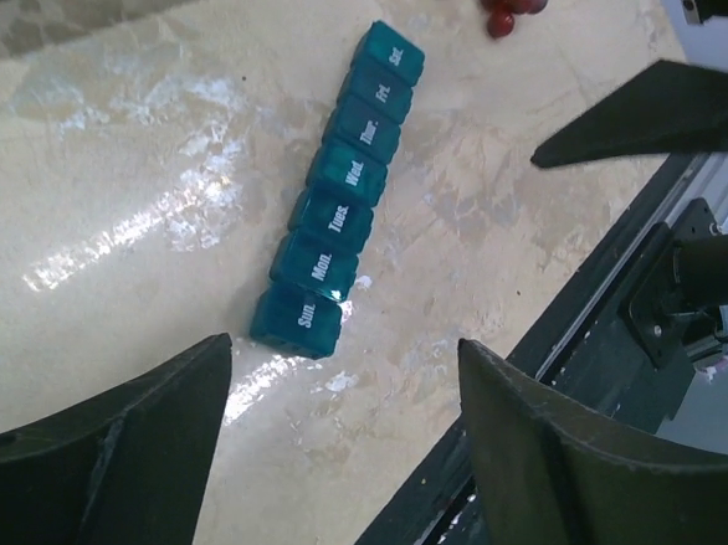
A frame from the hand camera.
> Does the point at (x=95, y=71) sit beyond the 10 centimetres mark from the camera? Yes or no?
yes
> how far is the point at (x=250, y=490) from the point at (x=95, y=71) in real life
approx. 21.4 centimetres
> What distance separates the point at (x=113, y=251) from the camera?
approx. 22.0 centimetres
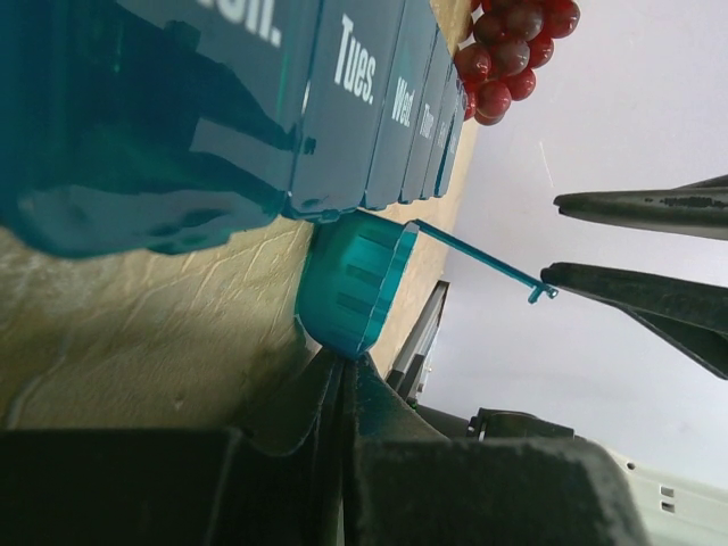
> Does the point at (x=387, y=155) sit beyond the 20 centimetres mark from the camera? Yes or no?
no
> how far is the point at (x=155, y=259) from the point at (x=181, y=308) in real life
approx. 1.2 centimetres
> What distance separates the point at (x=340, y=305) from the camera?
approx. 11.6 centimetres
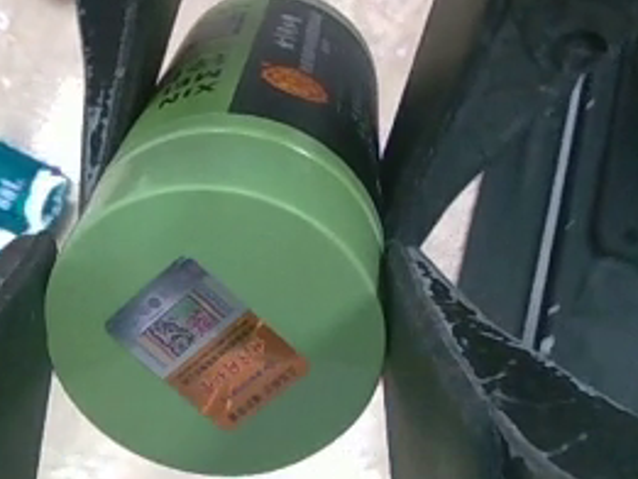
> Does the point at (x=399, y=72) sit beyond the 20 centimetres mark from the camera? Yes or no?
yes
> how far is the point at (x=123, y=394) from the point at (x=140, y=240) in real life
approx. 2.6 centimetres
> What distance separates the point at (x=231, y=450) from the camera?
approx. 14.8 centimetres
